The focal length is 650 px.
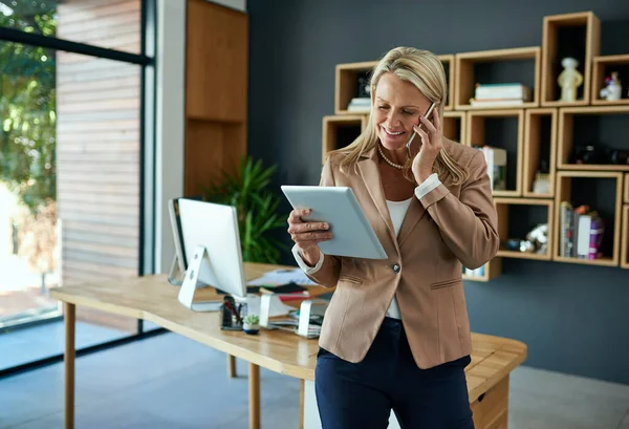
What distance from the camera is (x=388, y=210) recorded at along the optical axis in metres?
1.42

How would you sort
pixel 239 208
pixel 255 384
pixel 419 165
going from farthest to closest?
1. pixel 239 208
2. pixel 255 384
3. pixel 419 165

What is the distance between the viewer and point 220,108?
5242 millimetres

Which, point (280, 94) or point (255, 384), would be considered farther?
point (280, 94)

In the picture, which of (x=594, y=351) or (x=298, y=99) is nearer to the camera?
(x=594, y=351)

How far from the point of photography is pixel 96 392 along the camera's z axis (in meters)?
3.58

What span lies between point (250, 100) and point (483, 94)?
86.3 inches

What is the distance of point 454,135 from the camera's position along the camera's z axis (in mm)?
4402

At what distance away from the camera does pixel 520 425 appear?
3215mm

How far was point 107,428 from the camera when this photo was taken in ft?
10.2

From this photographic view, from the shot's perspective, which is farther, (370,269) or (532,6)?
(532,6)

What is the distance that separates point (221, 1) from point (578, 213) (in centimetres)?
318

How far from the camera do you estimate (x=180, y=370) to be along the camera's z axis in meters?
3.99

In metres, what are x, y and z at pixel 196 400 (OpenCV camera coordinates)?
(-0.63, 1.00, 3.49)

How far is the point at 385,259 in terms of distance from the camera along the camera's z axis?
54.9 inches

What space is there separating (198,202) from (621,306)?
275 centimetres

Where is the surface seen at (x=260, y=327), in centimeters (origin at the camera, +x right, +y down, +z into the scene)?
(-20, 41, 235)

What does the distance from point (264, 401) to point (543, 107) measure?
234 centimetres

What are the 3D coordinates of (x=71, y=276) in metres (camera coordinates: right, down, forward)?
(-1.70, 0.43, 4.54)

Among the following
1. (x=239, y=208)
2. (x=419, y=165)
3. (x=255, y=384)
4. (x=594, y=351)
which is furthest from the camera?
(x=239, y=208)

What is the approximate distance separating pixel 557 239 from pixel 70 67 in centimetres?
331

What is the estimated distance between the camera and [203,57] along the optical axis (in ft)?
16.6

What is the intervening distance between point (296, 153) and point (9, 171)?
2.17m
